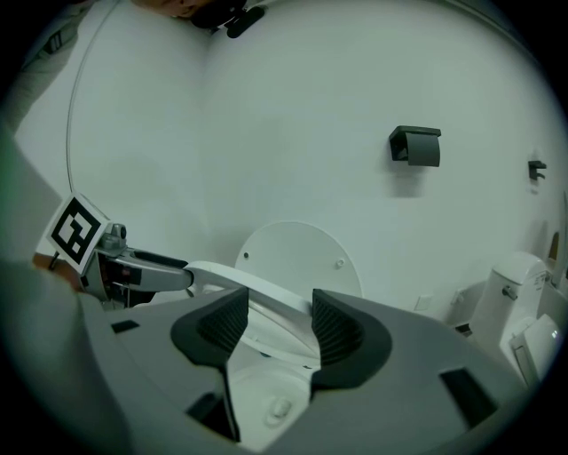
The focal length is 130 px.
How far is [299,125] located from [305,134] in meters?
0.053

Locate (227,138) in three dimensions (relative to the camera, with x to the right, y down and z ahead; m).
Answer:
(-0.319, -0.492, 0.654)

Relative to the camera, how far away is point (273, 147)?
571mm

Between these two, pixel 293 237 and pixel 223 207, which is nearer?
pixel 293 237

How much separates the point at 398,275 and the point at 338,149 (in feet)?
1.989

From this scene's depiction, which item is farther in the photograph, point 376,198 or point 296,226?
point 376,198

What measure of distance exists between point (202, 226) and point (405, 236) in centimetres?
110.3

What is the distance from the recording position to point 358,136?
0.431 meters

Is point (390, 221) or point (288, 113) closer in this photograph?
point (390, 221)

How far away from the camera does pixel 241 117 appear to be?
1.953 ft

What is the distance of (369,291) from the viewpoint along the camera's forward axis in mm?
533

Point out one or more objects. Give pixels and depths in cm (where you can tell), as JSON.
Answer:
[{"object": "dark holder", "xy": [415, 145]}, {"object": "seat", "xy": [256, 290], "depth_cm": 10.1}]

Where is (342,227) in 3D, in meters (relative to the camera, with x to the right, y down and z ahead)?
(0.245, 0.015, 0.535)

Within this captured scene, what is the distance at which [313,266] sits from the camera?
0.301m

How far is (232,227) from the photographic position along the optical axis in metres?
0.763

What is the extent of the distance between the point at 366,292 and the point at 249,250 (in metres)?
0.581

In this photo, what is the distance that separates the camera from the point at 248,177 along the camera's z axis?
0.656 m

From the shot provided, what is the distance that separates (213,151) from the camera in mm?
711
